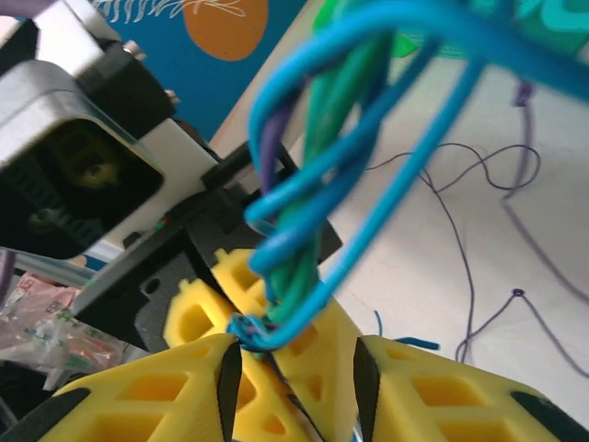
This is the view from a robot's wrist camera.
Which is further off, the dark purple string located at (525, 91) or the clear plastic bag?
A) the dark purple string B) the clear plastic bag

B

